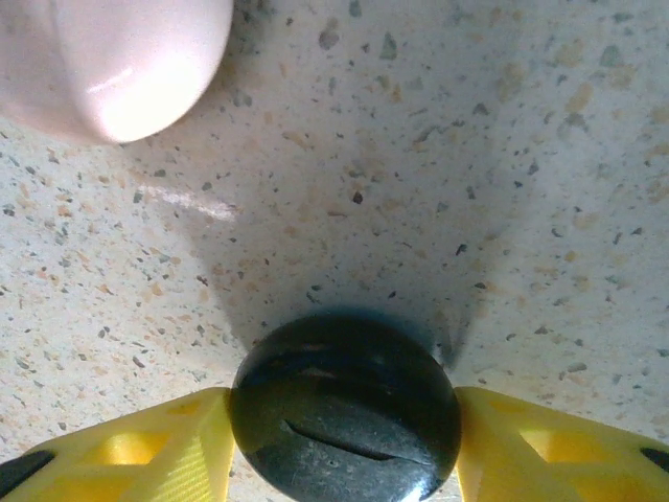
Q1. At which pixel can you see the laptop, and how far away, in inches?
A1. not in the image

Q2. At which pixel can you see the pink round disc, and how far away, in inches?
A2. (110, 58), 2.1 inches

